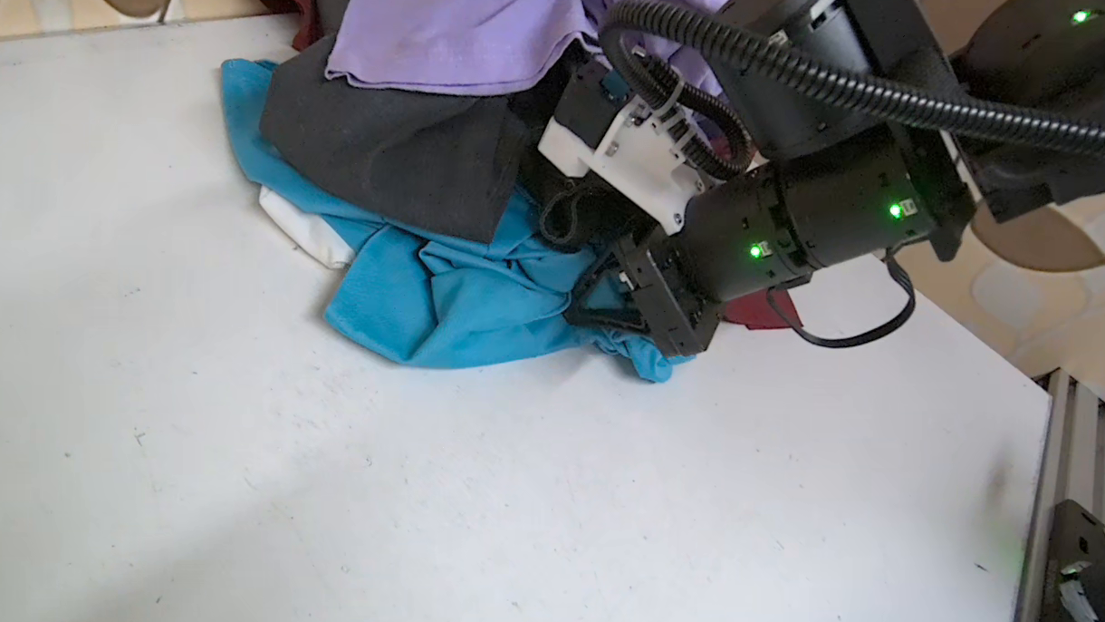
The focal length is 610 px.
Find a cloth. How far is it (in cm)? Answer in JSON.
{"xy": [444, 314], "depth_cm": 37.4}
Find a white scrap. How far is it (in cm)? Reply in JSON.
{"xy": [301, 234], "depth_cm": 38.1}
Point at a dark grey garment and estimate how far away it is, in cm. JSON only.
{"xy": [396, 143], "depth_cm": 36.2}
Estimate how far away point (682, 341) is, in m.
0.336
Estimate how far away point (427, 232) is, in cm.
38.3
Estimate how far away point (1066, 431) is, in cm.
53.6
